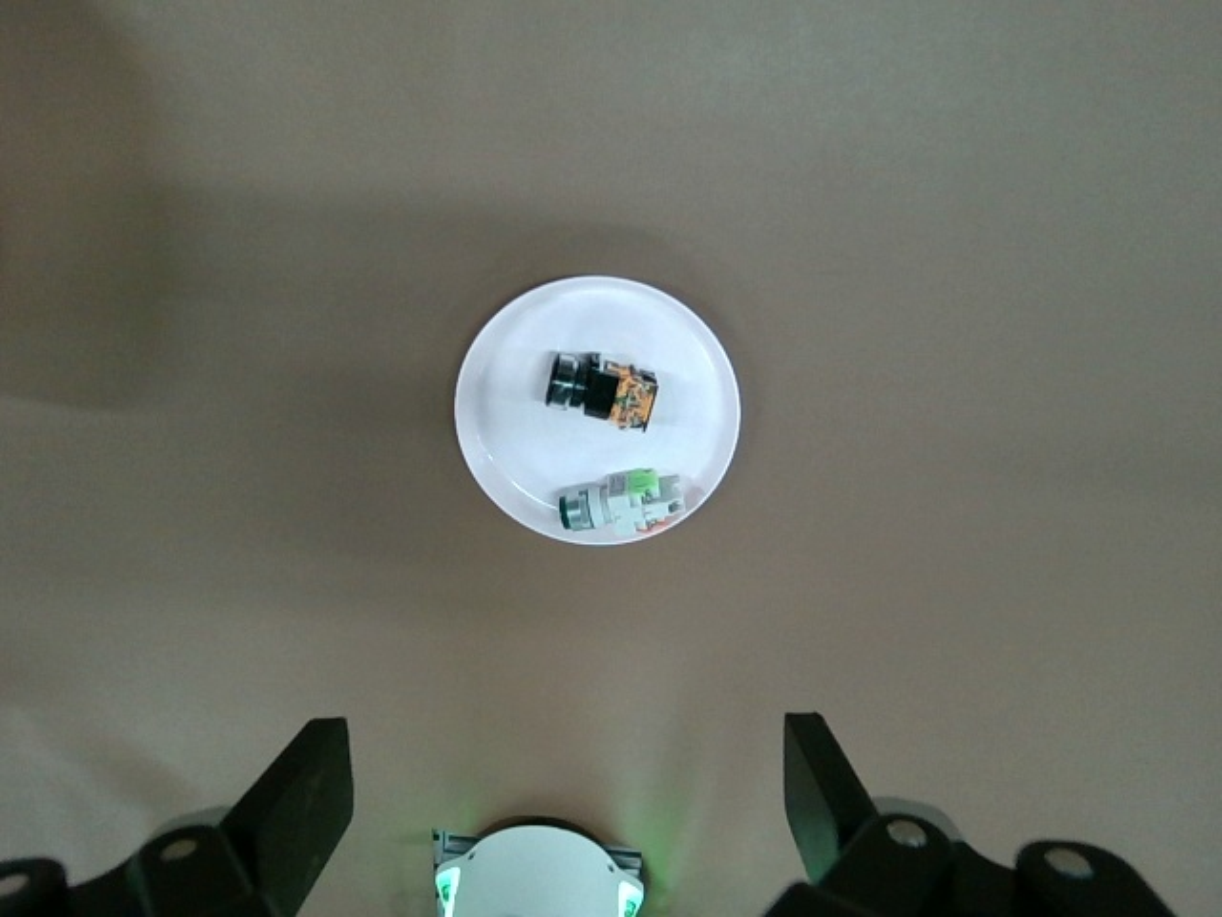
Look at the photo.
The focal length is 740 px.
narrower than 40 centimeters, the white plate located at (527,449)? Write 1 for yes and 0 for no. 1
